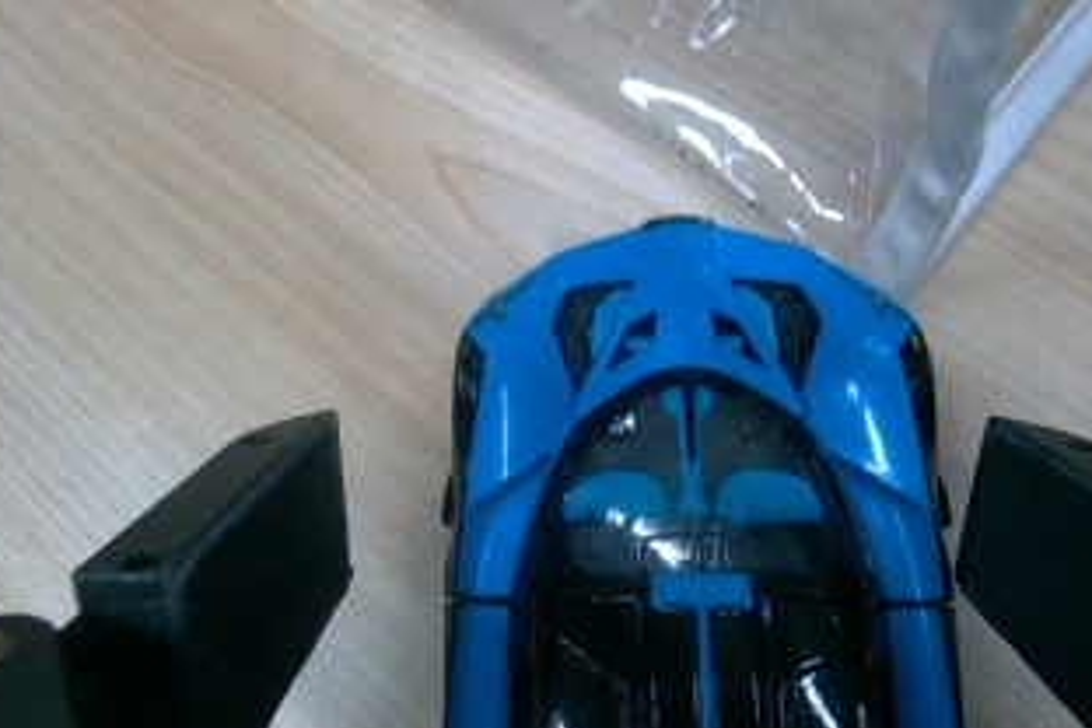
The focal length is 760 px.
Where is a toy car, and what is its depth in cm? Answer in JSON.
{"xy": [705, 684], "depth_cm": 7.1}
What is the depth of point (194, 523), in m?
0.067
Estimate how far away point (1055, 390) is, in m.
0.125
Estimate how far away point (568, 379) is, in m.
0.108
